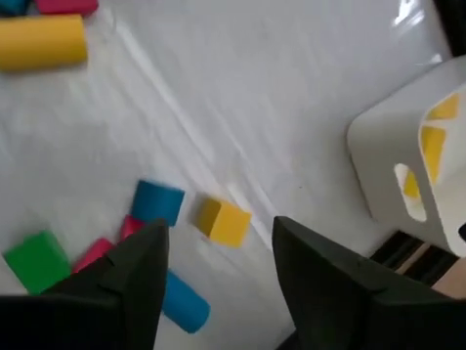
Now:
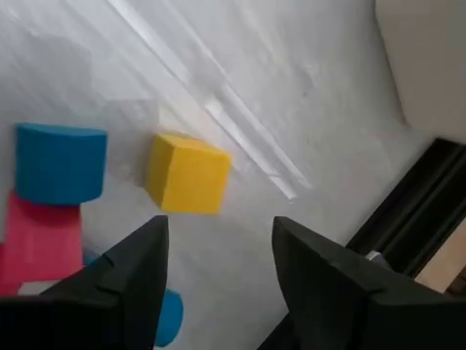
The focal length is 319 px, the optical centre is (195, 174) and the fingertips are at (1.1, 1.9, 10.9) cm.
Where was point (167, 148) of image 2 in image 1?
[217, 204]
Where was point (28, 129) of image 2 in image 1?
[144, 181]
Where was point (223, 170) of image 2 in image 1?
[246, 222]
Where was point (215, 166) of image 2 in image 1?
[242, 219]
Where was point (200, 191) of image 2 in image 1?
[233, 231]
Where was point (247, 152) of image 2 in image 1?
[260, 216]
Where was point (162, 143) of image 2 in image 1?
[214, 202]
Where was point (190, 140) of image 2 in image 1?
[230, 203]
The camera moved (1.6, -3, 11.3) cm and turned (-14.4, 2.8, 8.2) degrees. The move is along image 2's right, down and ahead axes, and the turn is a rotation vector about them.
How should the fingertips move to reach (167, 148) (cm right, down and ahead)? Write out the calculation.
In image 1: (217, 204)
Lens distortion: small
With the camera's turn undone = (217, 204) rotated by (14.4, -2.8, -8.2) degrees = (200, 121)
Disparity in x = 200 − 167 = 33 px
Pixels from centre = 200 − 195 = 5 px
Depth = (focal length × move right − pixels from centre × move ahead) ÷ disparity = (319 × 1.6 − 5 × 11.3) ÷ 33 = (510.4 − 56.5) ÷ 33 = 453.9 ÷ 33 = 13.8 cm
Right of the camera = (x − centre x) × depth ÷ focal length = (167 − 195) × 13.8 ÷ 319 = -1.2 cm
Down from the camera = (y − centre y) × depth ÷ focal length = (148 − 174) × 13.8 ÷ 319 = -1.1 cm
From the fingertips = (right, down, depth) − fingertips = (-1.2, -1.1, 13.8) − (1.1, 1.9, 10.9) = (-2.3, -3.0, 2.9) cm
Between the fingers? no
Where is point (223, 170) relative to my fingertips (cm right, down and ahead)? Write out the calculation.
In image 1: (246, 222)
Lens distortion: small
With the camera's turn undone = (246, 222) rotated by (14.4, -2.8, -8.2) degrees = (230, 135)
Disparity in y = 135 − 170 = -35 px
Pixels from centre = 135 − 174 = -39 px
Depth = (focal length × move down − pixels from centre × move ahead) ÷ disparity = (319 × (-3) − (-39) × 11.3) ÷ (-35) = (-957 − (-440.7)) ÷ (-35) = -516.3 ÷ (-35) = 14.8 cm
Right of the camera = (x − centre x) × depth ÷ focal length = (223 − 195) × 14.8 ÷ 319 = 1.3 cm
Down from the camera = (y − centre y) × depth ÷ focal length = (170 − 174) × 14.8 ÷ 319 = -0.2 cm
From the fingertips = (right, down, depth) − fingertips = (1.3, -0.2, 14.8) − (1.1, 1.9, 10.9) = (0.2, -2.1, 3.9) cm
Between the fingers? no
